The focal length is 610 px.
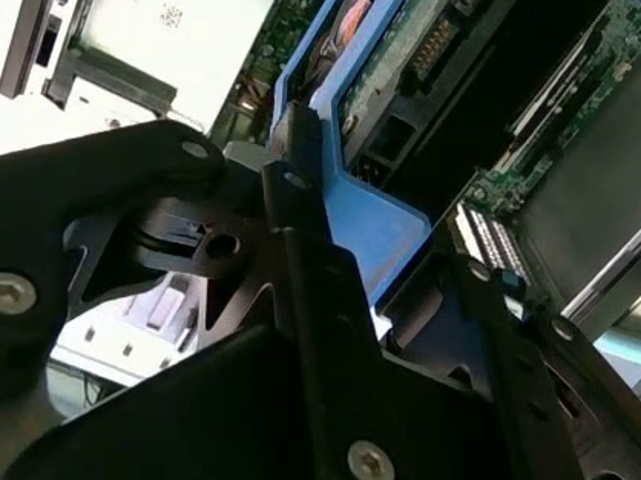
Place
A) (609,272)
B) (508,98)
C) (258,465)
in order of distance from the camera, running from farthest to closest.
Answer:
1. (609,272)
2. (508,98)
3. (258,465)

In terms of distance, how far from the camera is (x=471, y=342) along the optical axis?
0.103 meters

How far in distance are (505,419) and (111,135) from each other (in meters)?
0.075

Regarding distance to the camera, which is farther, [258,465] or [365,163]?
[365,163]

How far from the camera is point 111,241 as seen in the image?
99mm

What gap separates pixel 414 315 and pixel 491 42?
0.192ft

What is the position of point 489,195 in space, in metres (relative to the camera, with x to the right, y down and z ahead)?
(0.137, -0.036, 0.492)

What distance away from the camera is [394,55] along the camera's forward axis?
0.138m

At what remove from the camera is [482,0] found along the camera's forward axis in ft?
0.397

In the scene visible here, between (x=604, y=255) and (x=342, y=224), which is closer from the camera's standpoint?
(x=342, y=224)

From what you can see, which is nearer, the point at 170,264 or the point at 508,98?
the point at 170,264

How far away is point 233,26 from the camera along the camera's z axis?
0.285m

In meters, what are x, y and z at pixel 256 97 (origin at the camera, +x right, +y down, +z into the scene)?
(-0.043, -0.097, 0.408)

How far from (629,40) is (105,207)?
0.439m

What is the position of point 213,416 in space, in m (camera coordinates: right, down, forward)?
(-0.012, 0.020, 0.070)

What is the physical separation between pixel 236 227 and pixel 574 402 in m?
0.068

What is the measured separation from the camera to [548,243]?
0.431m

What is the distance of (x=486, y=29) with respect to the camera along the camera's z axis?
0.123 m

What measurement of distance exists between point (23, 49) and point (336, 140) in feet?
0.677

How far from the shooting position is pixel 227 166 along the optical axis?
0.369 feet

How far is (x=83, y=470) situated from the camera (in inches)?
2.29

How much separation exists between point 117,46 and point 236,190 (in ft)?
0.707

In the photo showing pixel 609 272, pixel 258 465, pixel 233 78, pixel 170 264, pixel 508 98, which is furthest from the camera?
pixel 609 272
